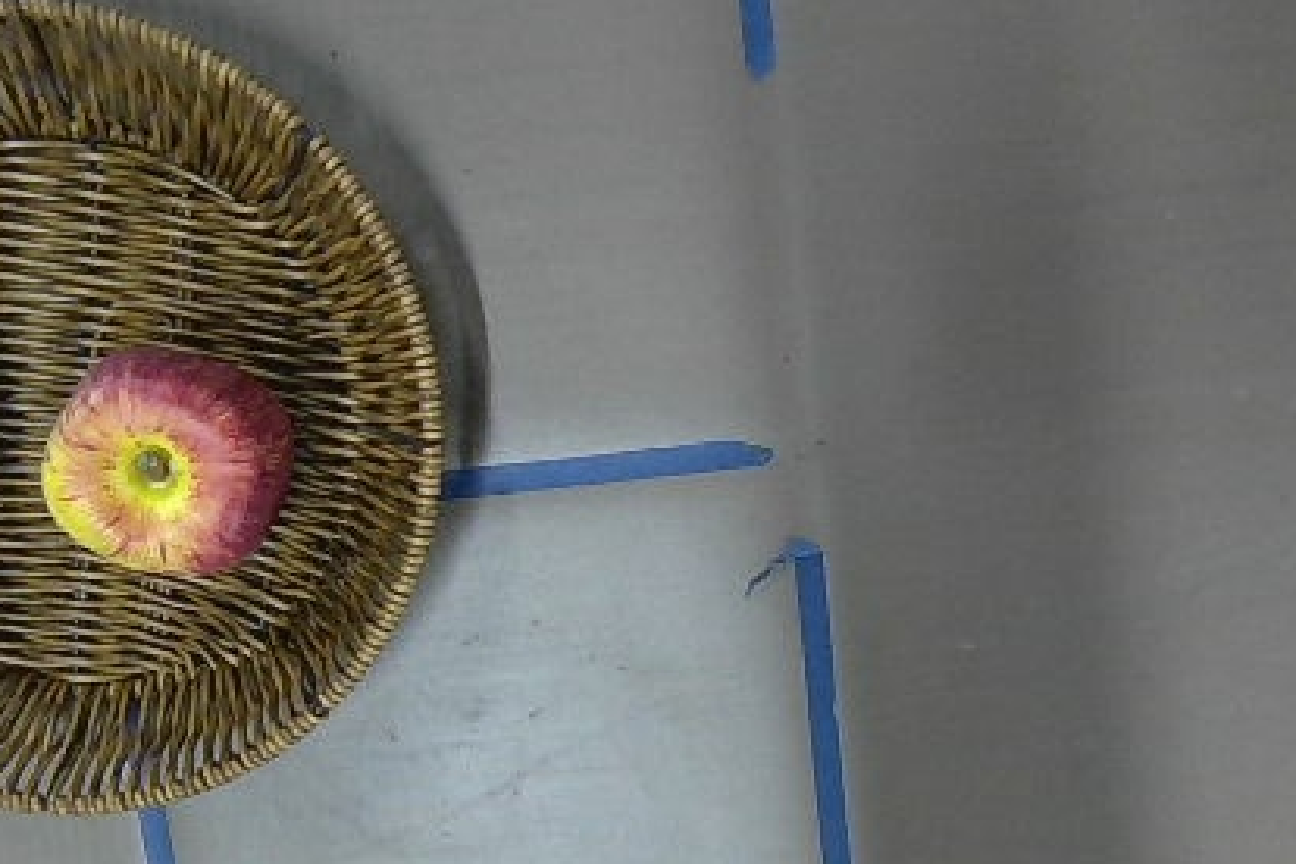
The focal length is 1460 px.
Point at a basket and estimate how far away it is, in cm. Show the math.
Position in the image: (23, 186)
Edge pixels: (86, 7), (86, 812)
Span in pixels = 812 - 7 = 805 px
Real span: about 24.6 cm
Depth = focal length * real span / span in pixels = 1460 * 24.6 / 805 = 44.6 cm
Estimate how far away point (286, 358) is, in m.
0.474
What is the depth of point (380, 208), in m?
0.472
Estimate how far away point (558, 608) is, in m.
0.496
